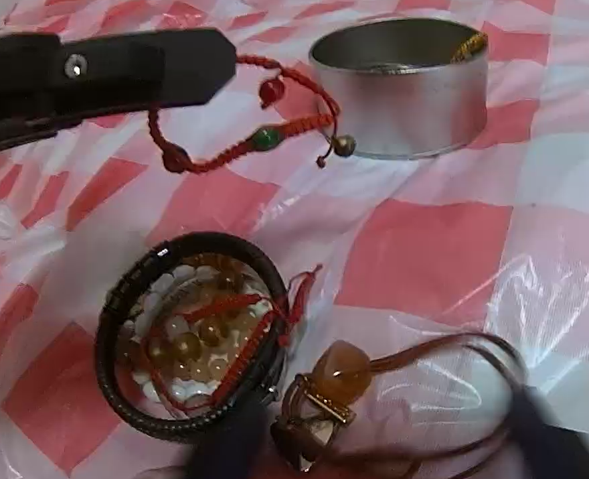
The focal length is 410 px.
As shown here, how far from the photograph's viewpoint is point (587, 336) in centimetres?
10.0

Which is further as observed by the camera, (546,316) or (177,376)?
(177,376)

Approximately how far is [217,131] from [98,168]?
4.47 inches

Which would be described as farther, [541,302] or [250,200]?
[250,200]

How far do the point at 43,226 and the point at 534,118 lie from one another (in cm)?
32.8

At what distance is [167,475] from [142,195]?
17.5cm

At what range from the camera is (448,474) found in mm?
91

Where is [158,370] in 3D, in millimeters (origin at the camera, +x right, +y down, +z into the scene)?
(-52, 46, 142)

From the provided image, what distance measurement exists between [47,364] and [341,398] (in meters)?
0.140

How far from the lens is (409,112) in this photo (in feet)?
0.609

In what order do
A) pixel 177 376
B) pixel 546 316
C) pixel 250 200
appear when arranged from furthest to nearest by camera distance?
pixel 250 200, pixel 177 376, pixel 546 316

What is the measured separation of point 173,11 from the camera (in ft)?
1.661

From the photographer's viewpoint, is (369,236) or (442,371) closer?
(442,371)

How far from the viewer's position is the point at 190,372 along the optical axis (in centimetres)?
14.3

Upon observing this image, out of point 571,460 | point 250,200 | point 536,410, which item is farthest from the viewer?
point 250,200

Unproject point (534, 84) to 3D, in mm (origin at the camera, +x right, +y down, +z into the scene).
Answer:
(142, -103, 213)

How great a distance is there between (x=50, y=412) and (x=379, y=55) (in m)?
0.267

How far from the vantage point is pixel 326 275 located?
155mm

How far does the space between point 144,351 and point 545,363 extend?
0.138m

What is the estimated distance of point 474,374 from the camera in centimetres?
10.8

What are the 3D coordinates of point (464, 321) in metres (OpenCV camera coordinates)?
(0.053, 0.026, 0.120)

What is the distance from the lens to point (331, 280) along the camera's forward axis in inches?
6.01

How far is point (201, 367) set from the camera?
14.3 cm
